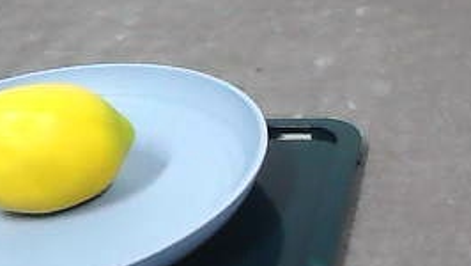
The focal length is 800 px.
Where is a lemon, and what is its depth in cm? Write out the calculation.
Position in the image: (41, 148)
Opposite edges: (36, 84), (36, 211)
Span in pixels = 211 - 84 = 127 px
Physical span: about 5.5 cm
Depth = focal length * physical span / span in pixels = 800 * 5.5 / 127 = 34.6 cm
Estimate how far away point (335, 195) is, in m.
0.360
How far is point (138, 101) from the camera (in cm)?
42.1
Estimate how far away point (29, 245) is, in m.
0.345
